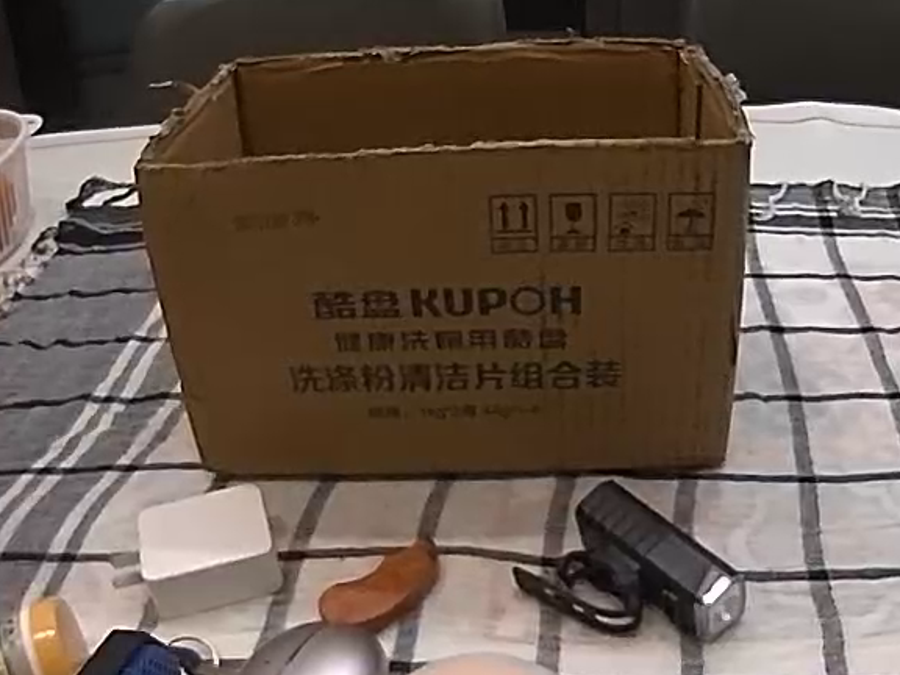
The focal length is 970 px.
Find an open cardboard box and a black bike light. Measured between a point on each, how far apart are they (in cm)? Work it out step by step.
Open cardboard box: pixel (457, 263), depth ≈ 35.2 cm
Black bike light: pixel (660, 583), depth ≈ 33.5 cm
Gap in the image plane ≈ 13.6 cm
Depth gap = 35.2 − 33.5 = 1.7 cm
Straight-line distance = √(gap in the image plane² + depth gap²) = √(13.6² + 1.7²) = 13.7 cm
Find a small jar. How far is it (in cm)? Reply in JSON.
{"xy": [22, 649], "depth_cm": 28.3}
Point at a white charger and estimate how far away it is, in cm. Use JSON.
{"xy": [210, 552], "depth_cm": 34.7}
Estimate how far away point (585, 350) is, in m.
0.375
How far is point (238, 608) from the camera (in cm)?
35.2
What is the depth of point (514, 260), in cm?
35.2
